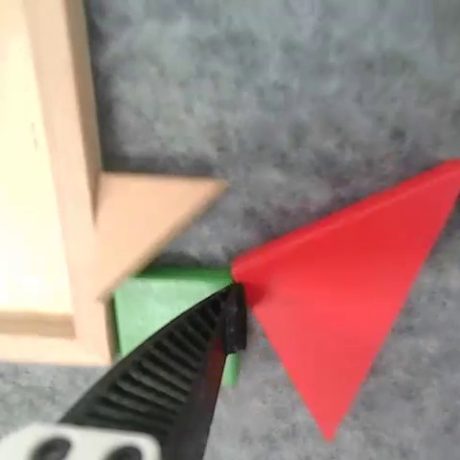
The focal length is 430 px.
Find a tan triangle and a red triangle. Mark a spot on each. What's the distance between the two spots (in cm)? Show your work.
Tan triangle: pixel (144, 208), depth ~ 11.5 cm
Red triangle: pixel (329, 285), depth ~ 11.9 cm
Difference across the image ~ 5.4 cm
Depth difference = 11.9 - 11.5 = 0.4 cm
Straight-line distance = sqrt(difference across the image**2 + depth difference**2) = sqrt(5.4**2 + 0.4**2) = 5.4 cm
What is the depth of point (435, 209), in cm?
10.9
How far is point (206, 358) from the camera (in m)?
0.096
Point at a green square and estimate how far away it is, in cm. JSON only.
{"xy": [149, 299], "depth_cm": 12.3}
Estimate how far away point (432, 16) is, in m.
0.102
